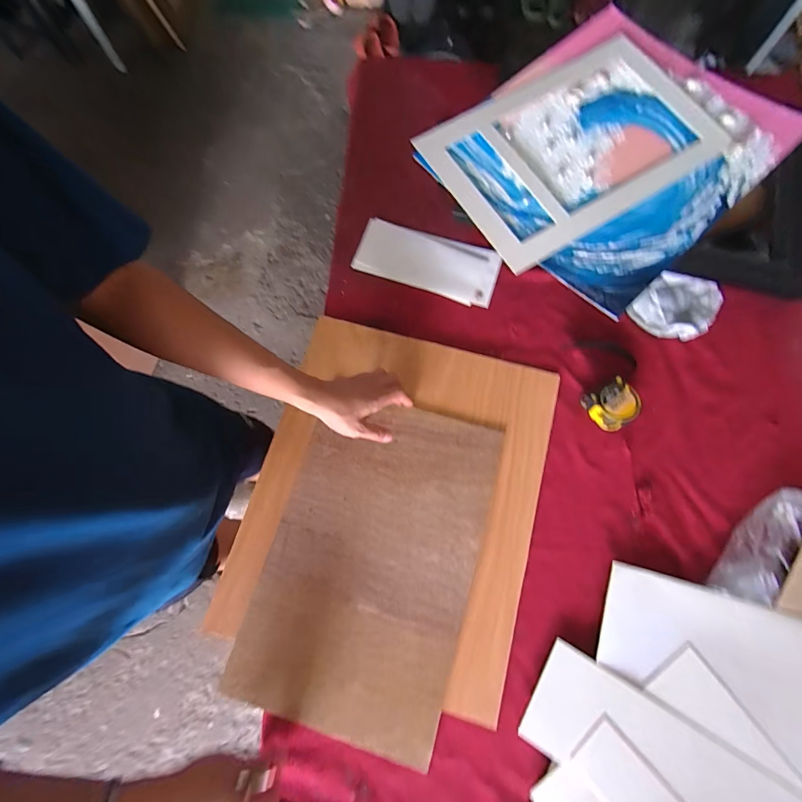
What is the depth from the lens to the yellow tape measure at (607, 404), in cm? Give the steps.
Edges: (590, 419), (635, 390)
Physical span parallel to the image plane ≈ 8.0 cm
Span in pixels = √((635 − 590)² + (419 − 390)²) = 54 px
Focal length ≈ 390 px
Depth = focal length × physical span / span in pixels = 390 × 8.0 / 54 = 57.8 cm
